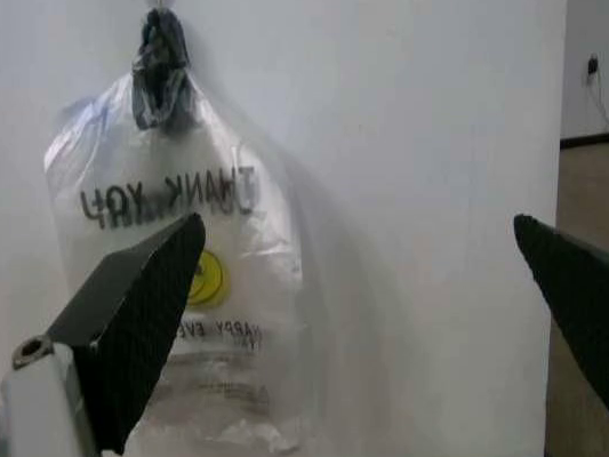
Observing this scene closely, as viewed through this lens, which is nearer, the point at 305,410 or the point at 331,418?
the point at 305,410

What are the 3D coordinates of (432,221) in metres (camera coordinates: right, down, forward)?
(0.178, -0.007, 0.508)

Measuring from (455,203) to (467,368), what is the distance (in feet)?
0.643

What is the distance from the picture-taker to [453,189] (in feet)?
1.632

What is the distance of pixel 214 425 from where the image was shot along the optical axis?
0.511 m

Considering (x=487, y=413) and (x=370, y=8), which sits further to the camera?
(x=487, y=413)

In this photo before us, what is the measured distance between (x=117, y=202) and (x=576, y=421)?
86.8 cm

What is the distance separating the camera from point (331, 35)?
46.4cm

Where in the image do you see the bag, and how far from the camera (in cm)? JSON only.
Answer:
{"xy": [249, 273], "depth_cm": 46.6}

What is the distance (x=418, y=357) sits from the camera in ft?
1.816

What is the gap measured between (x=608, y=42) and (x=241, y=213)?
9.098 feet

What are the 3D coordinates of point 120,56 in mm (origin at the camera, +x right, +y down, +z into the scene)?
(-236, -166, 482)

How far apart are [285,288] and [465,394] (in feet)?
1.065

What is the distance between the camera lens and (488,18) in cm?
44.9

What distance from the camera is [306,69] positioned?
47.4cm

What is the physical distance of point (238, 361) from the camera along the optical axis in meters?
0.489

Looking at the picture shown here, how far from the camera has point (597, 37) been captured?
2.203 metres
